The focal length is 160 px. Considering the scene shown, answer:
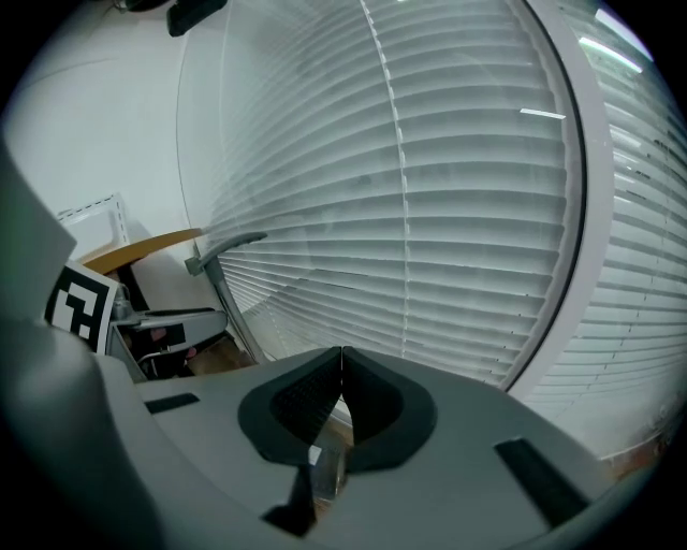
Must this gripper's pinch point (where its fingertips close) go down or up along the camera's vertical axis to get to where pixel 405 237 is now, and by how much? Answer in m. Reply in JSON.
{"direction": "up", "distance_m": 0.086}

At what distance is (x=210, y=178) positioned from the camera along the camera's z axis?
32.2 centimetres

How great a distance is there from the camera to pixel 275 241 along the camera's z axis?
10.32 inches

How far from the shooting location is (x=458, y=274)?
13.2 cm

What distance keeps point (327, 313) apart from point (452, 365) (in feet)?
0.638

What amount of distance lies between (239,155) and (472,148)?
34.6cm

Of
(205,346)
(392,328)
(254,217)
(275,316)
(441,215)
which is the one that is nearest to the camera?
(441,215)

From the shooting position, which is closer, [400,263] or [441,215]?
[441,215]

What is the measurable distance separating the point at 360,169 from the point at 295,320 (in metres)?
0.299

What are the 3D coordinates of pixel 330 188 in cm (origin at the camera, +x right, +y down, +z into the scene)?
(-1.8, -9.4, 16.9)

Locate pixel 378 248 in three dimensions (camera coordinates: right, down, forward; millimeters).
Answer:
(34, -25, 169)

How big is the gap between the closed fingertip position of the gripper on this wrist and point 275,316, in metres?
0.324

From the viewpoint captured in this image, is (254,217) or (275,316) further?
(275,316)

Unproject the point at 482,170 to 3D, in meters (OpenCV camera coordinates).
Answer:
(0.106, -0.079, 0.091)

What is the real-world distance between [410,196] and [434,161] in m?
0.035

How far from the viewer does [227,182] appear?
0.283 metres

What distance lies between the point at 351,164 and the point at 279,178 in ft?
0.384

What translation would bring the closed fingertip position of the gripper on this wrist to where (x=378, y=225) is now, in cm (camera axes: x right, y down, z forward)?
(4.0, -10.1, 5.2)

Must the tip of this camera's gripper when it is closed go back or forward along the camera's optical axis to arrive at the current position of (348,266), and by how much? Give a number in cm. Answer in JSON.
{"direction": "forward", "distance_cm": 9.3}

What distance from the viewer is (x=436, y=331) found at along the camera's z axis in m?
0.165

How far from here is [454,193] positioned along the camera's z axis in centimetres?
11.1

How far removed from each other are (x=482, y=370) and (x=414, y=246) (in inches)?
6.86

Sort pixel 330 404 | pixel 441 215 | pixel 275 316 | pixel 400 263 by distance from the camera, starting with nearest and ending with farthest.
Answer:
1. pixel 330 404
2. pixel 441 215
3. pixel 400 263
4. pixel 275 316

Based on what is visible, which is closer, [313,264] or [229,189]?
[313,264]

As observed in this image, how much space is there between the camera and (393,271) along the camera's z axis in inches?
6.66

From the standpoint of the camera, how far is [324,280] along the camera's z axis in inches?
9.15

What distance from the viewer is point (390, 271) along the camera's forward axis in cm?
17.1
